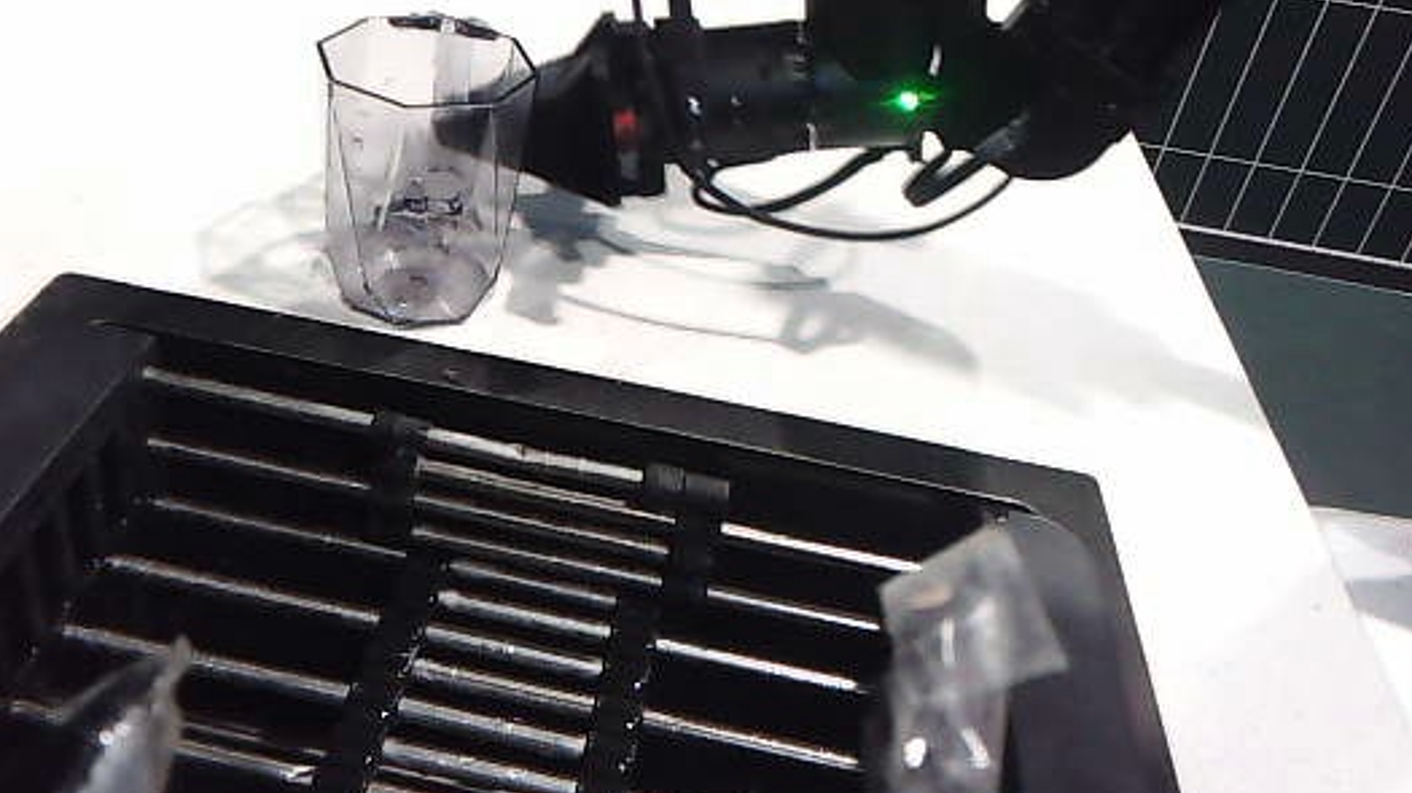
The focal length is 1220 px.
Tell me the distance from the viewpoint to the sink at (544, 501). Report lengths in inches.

Around 17.2 in

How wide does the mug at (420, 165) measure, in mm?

Around 70 mm

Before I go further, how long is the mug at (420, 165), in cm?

Around 12.1 cm

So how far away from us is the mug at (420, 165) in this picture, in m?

Around 0.438 m

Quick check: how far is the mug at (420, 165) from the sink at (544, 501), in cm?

Around 12.9 cm

